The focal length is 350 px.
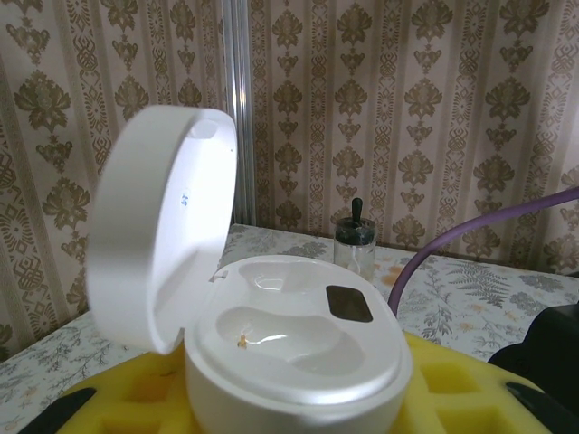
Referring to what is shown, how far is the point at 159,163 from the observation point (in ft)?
0.174

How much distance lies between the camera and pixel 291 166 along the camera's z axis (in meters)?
0.821

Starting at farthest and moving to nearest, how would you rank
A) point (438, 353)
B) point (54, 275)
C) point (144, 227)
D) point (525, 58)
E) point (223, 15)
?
point (223, 15), point (525, 58), point (54, 275), point (438, 353), point (144, 227)

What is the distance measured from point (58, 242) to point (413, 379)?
0.540 metres

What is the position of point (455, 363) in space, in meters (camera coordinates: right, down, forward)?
(0.032, 0.028, 0.068)

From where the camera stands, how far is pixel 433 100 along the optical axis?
25.97 inches

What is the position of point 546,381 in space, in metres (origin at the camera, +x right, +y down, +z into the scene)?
(0.106, 0.068, 0.145)

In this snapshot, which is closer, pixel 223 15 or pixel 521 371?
pixel 521 371

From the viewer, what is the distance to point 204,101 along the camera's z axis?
0.724 metres

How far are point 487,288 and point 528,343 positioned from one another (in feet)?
1.543

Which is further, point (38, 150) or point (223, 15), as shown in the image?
point (223, 15)

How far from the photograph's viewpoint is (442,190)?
2.303 ft

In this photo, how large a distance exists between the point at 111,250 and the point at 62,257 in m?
0.531

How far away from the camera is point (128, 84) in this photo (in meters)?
0.553

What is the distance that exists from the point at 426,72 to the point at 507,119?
0.166m

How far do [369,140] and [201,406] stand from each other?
0.723 m

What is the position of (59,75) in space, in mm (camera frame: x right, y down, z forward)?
(-304, -185, 454)

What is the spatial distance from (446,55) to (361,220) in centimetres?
35.1

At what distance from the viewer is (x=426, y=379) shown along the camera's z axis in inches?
2.65

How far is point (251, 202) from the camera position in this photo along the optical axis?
882mm

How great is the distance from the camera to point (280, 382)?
4.9 centimetres

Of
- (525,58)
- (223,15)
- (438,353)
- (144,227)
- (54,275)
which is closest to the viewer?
(144,227)

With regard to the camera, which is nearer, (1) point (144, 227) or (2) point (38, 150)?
(1) point (144, 227)
